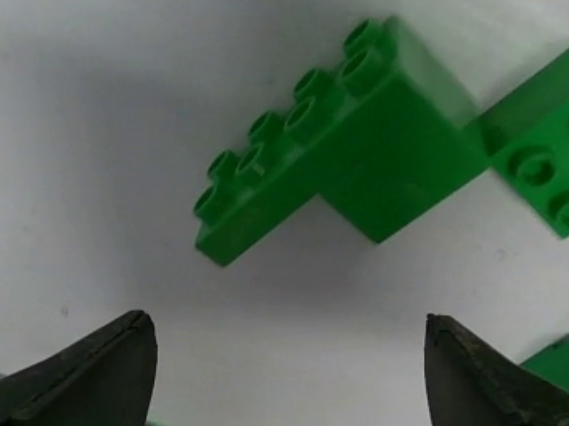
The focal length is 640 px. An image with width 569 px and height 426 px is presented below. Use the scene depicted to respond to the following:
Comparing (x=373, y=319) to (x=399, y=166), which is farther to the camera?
(x=373, y=319)

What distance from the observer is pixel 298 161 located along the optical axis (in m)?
0.13

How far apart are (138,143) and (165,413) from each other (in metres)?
0.12

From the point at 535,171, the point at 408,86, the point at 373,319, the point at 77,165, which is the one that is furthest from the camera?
the point at 373,319

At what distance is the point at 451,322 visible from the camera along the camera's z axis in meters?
0.13

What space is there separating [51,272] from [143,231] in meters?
0.04

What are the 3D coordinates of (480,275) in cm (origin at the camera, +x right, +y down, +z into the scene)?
(5.8, 1.9, 18.6)

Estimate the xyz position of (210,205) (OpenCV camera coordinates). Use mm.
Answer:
(-17, -2, 149)

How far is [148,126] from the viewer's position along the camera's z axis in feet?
0.56

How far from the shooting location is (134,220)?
189 mm

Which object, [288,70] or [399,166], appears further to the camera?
[288,70]

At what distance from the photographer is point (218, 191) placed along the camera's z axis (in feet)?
0.49

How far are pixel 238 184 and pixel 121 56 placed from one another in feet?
0.14

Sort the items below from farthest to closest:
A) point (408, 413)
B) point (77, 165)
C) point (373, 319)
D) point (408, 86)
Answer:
point (408, 413) → point (373, 319) → point (77, 165) → point (408, 86)

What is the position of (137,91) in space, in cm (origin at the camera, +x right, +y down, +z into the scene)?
(-3.7, -3.0, 16.4)

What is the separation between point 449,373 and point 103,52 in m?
0.11

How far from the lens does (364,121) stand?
0.415ft

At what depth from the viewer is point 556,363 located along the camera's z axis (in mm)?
194

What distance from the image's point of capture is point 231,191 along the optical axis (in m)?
0.15

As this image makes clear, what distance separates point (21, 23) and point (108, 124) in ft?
0.10

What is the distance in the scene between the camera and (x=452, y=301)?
0.19 metres

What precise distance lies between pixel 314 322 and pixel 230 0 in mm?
104
